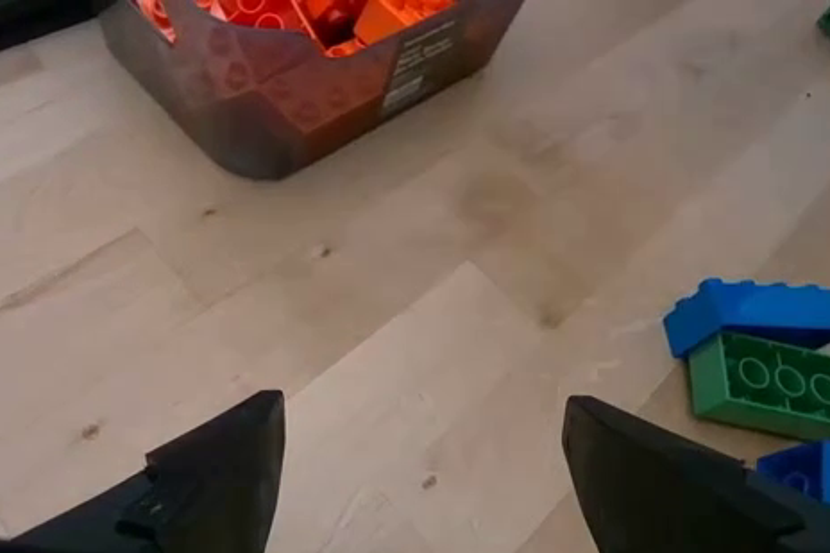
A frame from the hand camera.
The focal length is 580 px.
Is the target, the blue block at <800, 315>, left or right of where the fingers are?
right
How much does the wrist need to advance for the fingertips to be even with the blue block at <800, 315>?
around 13.1 cm
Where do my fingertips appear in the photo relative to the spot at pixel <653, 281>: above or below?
below
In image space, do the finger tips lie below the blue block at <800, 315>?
yes
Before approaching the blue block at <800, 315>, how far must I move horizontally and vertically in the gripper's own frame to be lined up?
16.7 cm to the right / 2.1 cm down
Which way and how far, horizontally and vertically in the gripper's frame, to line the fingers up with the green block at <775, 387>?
15.5 cm to the right / 4.8 cm down
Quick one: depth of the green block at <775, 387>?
around 23.6 cm
